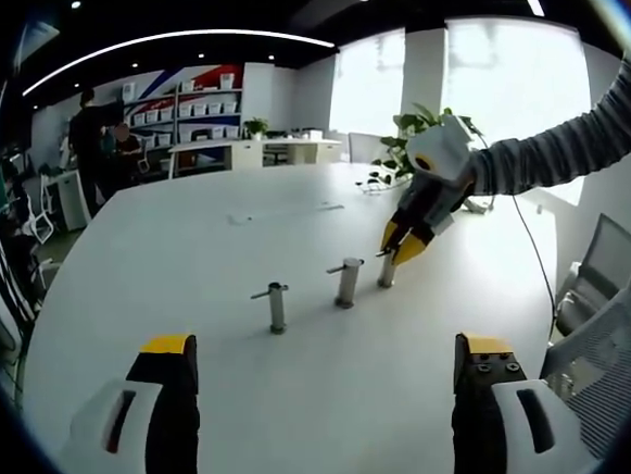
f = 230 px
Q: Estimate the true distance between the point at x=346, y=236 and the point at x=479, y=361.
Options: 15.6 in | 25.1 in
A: 15.6 in
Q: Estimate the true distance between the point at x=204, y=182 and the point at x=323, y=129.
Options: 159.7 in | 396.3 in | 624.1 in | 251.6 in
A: 159.7 in
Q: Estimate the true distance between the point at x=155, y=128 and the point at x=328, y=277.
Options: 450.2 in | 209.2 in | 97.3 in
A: 209.2 in
